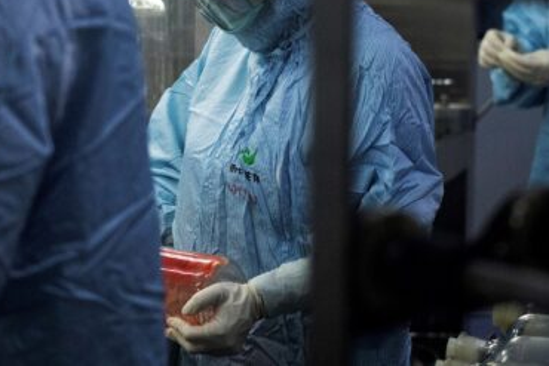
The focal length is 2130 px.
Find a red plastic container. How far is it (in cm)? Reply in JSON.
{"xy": [192, 279], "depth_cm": 347.8}
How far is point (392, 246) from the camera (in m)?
2.26
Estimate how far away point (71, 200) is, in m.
2.72
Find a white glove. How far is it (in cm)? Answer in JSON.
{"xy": [241, 308], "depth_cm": 338.5}
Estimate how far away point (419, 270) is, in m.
2.25
